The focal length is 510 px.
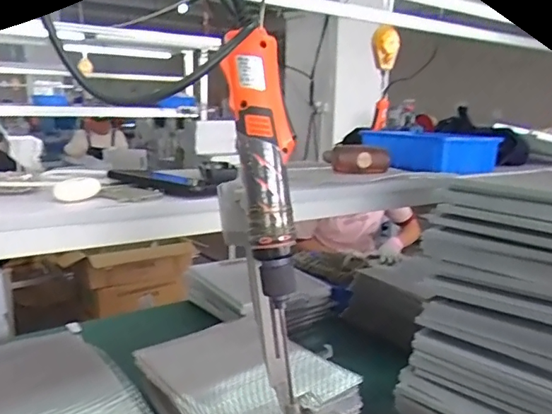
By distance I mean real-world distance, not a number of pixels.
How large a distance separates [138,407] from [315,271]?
89.9cm

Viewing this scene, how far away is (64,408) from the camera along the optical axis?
70.1 centimetres

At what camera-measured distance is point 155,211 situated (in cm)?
62.9

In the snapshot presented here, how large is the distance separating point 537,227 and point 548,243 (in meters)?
0.023

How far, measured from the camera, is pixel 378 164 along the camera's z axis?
0.912 m

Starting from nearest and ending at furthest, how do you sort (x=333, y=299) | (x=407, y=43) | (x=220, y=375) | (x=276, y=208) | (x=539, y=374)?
(x=276, y=208)
(x=539, y=374)
(x=220, y=375)
(x=333, y=299)
(x=407, y=43)

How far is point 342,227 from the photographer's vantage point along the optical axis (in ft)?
6.616

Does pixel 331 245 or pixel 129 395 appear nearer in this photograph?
pixel 129 395

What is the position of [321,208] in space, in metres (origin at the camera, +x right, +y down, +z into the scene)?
(0.092, 0.002, 1.043)

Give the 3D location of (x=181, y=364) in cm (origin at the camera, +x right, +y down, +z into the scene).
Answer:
(-20.4, 34.3, 111.1)

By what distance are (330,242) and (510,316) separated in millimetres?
1429

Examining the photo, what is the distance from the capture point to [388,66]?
1.477 metres

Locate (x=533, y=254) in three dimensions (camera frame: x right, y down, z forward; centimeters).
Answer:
(31.5, 5.8, 62.3)

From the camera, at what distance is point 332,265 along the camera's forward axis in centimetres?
157.5

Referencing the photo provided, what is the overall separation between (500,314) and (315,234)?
4.661ft

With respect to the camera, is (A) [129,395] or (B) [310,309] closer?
(A) [129,395]

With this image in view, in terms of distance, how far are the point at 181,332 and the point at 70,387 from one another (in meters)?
0.731

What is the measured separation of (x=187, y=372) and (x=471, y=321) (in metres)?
0.640

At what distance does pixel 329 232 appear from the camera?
6.743ft

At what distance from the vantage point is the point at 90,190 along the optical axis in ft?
2.055

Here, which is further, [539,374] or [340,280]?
[340,280]

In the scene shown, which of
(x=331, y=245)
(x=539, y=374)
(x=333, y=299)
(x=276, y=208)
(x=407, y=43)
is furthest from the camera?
(x=331, y=245)

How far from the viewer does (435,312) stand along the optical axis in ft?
2.447
